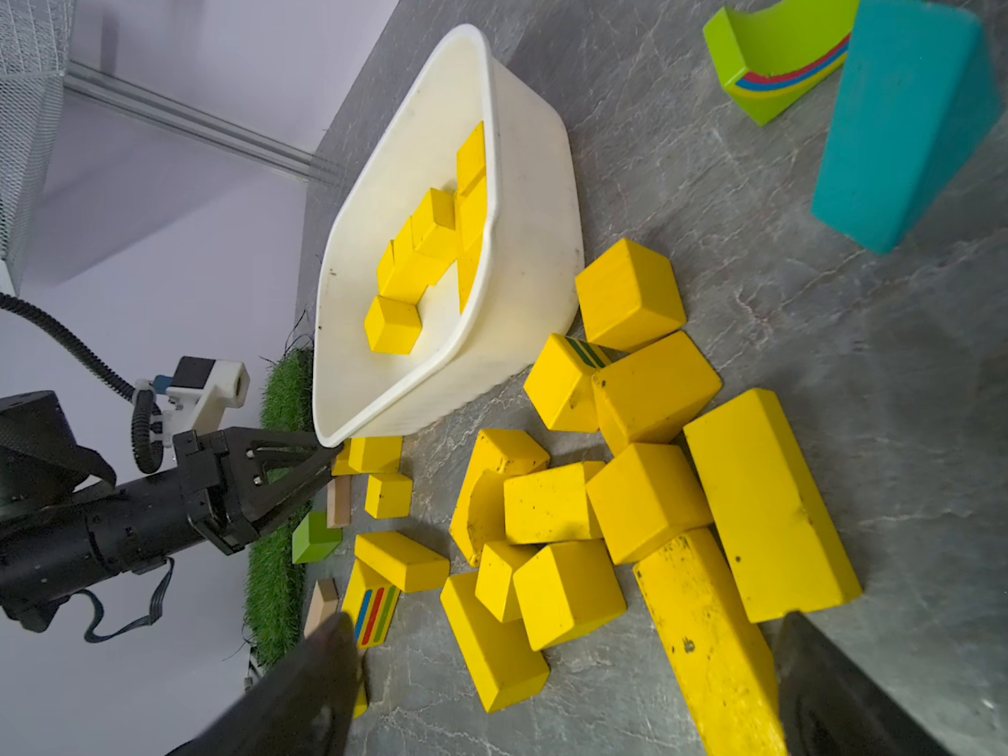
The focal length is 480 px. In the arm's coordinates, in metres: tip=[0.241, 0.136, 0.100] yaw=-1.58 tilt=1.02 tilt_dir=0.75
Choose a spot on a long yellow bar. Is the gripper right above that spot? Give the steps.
Long yellow bar: pixel (708, 644)
Where the gripper would land: (752, 589)
Error right in the picture ≈ -0.016 m
Error up in the picture ≈ -0.018 m
Picture right, in the arm's axes = (cos(yaw), sin(yaw)) = (cos(-1.58), sin(-1.58)) = (-0.009, -1.000)
Picture up, in the arm's axes = (-sin(yaw), cos(yaw)) = (1.000, -0.009)
Move = error right · picture right + error up · picture up = -0.016 · (-0.009, -1.000) + (-0.018) · (1.000, -0.009) = (-0.018, 0.016) m
Goal = tip + move = (0.241, 0.136) + (-0.018, 0.016) = (0.223, 0.152) m
Distance to move = √((-0.018)² + 0.016²) = 0.024 m
Lined up (within 0.02 m)? 0.024 ≥ 0.02, so no
